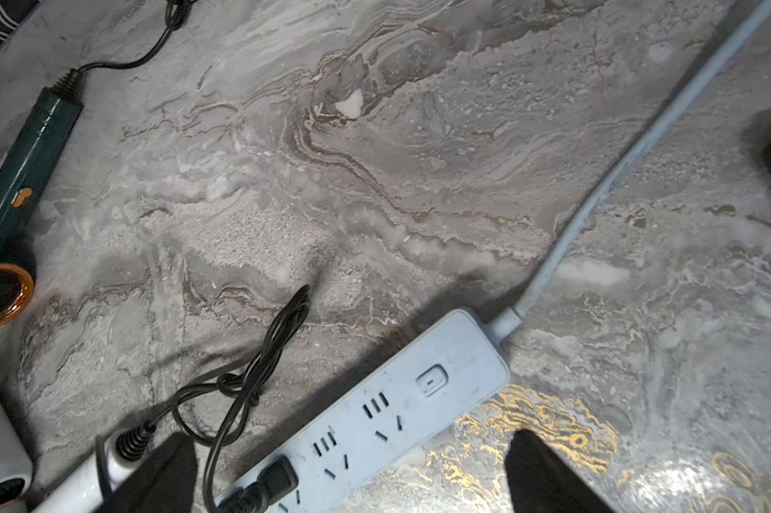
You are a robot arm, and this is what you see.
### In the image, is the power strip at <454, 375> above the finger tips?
yes

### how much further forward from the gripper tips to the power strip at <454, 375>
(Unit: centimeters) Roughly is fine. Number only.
10

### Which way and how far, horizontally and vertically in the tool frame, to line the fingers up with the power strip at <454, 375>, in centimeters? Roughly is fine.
right 5 and down 7

